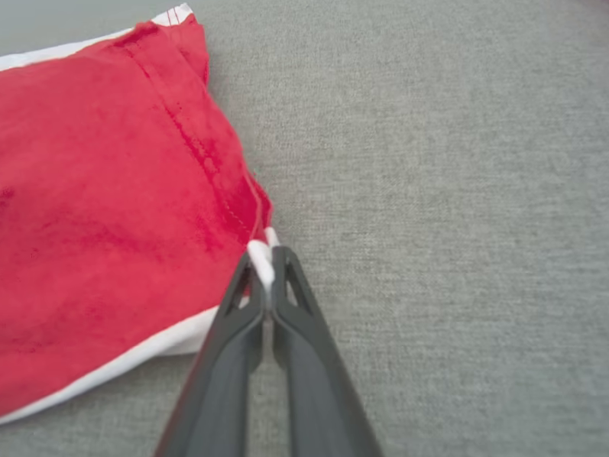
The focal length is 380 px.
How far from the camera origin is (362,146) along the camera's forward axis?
0.160 metres

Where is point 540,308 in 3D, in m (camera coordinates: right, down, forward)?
(0.067, 0.023, 0.118)

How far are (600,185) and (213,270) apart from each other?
0.135 metres

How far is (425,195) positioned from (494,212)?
0.022 meters

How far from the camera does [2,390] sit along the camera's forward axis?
102 mm

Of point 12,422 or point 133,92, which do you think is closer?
point 12,422

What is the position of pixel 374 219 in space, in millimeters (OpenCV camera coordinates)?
(24, -3, 138)

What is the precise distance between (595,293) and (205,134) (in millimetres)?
136

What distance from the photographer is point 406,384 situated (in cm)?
10.8

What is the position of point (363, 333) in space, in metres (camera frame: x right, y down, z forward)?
(0.017, 0.031, 0.116)

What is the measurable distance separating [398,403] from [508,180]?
88 mm

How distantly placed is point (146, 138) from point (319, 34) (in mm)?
135

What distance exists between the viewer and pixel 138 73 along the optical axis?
150mm

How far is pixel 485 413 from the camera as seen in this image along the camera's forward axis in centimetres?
10.3

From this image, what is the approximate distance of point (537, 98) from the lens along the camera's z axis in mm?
170

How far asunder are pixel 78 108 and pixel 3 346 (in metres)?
0.090

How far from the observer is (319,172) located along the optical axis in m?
0.153

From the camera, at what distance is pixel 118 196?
0.412 ft

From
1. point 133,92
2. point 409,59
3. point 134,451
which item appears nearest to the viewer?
point 134,451

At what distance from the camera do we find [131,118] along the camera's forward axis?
0.461 feet

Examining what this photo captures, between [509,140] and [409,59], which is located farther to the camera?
[409,59]

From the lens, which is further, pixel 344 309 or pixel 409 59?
pixel 409 59

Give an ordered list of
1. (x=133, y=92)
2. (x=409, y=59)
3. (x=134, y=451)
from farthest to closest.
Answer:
(x=409, y=59)
(x=133, y=92)
(x=134, y=451)
